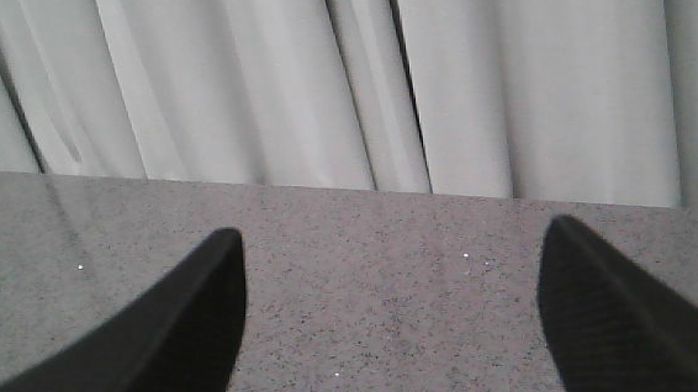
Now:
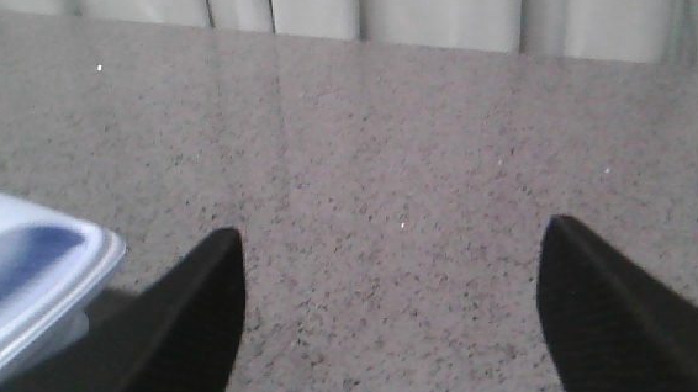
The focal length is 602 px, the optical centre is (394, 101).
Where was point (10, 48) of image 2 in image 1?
[213, 224]
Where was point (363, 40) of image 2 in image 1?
[517, 198]
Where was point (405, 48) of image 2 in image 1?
[560, 208]
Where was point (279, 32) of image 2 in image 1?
[436, 193]
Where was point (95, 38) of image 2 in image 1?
[280, 209]
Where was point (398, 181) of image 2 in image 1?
hidden
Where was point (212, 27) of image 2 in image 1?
[376, 189]
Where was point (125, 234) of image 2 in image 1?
out of view
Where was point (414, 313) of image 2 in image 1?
out of view
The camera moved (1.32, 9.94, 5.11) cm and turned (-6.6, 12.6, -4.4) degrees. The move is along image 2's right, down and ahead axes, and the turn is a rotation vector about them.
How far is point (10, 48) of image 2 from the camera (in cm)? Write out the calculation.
Match in image 1: (213, 224)
Lens distortion: small
With the camera's turn undone = (213, 224) rotated by (6.6, -12.6, 4.4) degrees = (53, 141)
Parallax in y = 141 − 48 = 93 px
Pixels from centre = 141 − 101 = 40 px
Depth = (focal length × move down − pixels from centre × move ahead) / parallax = (602 × 9.94 − 40 × 5.11) / 93 = (5983.88 − 204.4) / 93 = 5779.48 / 93 = 62.1 cm
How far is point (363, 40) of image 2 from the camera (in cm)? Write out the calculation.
Match in image 1: (517, 198)
Lens distortion: small
With the camera's turn undone = (517, 198) rotated by (6.6, -12.6, 4.4) degrees = (377, 130)
Parallax in y = 130 − 40 = 90 px
Pixels from centre = 130 − 101 = 29 px
Depth = (focal length × move down − pixels from centre × move ahead) / parallax = (602 × 9.94 − 29 × 5.11) / 90 = (5983.88 − 148.19) / 90 = 5835.69 / 90 = 64.8 cm
